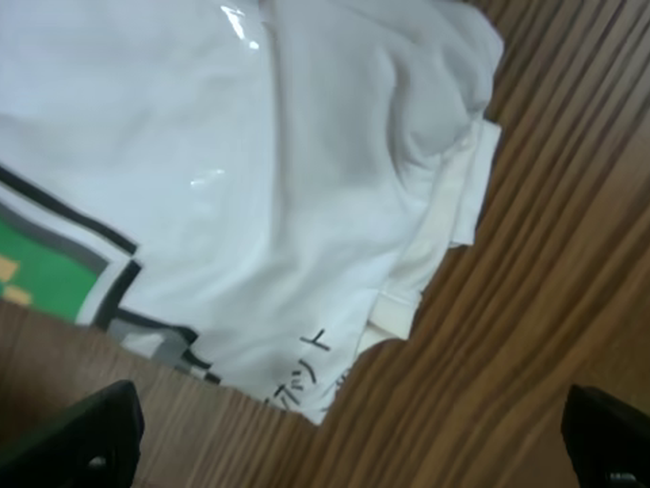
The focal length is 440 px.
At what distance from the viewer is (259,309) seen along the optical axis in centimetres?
17.8

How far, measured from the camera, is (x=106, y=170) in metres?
0.162

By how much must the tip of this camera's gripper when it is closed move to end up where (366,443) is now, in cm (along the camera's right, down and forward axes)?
(1.3, 6.5, 12.3)

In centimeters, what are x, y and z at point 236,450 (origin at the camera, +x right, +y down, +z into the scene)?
(-4.4, 10.3, 22.4)

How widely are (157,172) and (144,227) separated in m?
0.021

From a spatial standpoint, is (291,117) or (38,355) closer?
(291,117)

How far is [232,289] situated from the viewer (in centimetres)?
17.4

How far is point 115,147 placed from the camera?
160 millimetres

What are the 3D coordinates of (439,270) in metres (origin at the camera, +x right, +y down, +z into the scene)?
(0.051, 0.012, 0.192)

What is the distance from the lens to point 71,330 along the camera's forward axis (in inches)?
8.33

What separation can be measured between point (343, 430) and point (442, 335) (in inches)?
2.72

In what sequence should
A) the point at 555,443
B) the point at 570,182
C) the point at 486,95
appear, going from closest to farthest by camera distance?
1. the point at 486,95
2. the point at 570,182
3. the point at 555,443

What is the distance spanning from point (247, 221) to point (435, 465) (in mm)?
156

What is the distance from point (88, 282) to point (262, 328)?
0.220ft

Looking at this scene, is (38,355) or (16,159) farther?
(38,355)

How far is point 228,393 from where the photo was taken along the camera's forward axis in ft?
0.707

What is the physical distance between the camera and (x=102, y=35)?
15.2 cm

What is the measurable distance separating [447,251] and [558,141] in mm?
65

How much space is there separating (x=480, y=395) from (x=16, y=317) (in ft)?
0.718

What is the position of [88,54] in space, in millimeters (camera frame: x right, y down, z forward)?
(-78, -63, 153)

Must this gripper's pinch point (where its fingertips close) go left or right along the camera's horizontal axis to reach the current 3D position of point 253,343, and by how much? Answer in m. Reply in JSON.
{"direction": "left", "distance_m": 0.037}

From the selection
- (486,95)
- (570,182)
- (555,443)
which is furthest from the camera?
(555,443)

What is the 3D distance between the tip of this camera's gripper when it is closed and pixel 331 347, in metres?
0.091

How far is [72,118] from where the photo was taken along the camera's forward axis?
15.7 centimetres

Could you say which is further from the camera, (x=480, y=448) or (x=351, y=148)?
(x=480, y=448)

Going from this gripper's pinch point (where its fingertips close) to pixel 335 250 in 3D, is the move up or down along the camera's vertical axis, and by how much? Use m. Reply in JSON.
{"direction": "up", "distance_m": 0.032}

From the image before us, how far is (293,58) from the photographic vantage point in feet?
0.499
